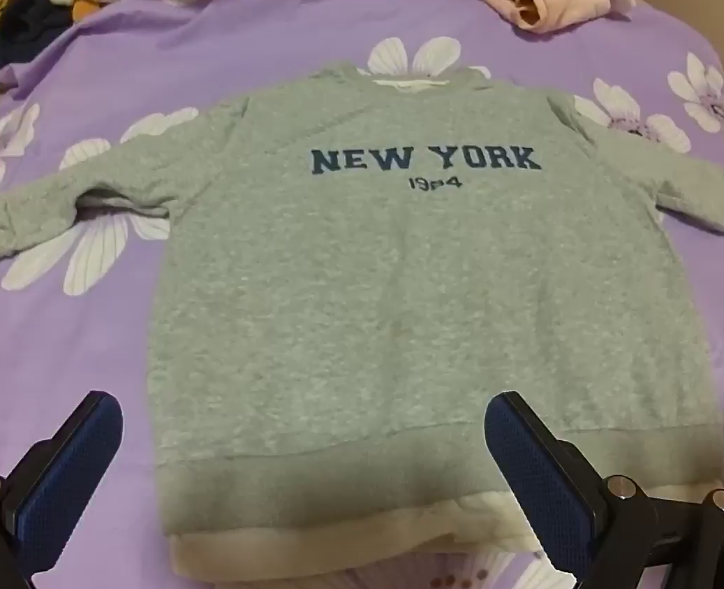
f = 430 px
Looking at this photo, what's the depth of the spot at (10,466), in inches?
Estimated at 7.9 inches.
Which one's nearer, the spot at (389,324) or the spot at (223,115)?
The spot at (389,324) is closer.
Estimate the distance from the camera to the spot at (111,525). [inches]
Close to 7.6 inches.
